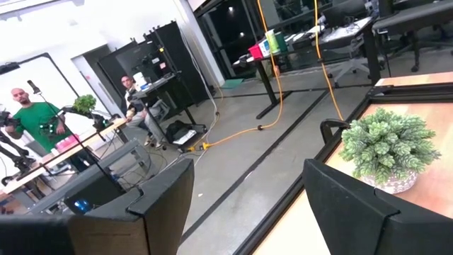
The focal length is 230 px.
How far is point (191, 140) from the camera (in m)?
3.73
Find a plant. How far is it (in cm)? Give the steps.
Location: (389, 148)
Endpoints: (376, 112), (399, 178)
Size in pixels = √((399 - 376)² + (178 - 112)²) = 70 px
Real size ≈ 12.7 cm
Distance from the camera = focal length · real size / size in pixels = 230 · 12.7 / 70 = 41.7 cm
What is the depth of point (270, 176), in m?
2.16
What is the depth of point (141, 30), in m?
4.82
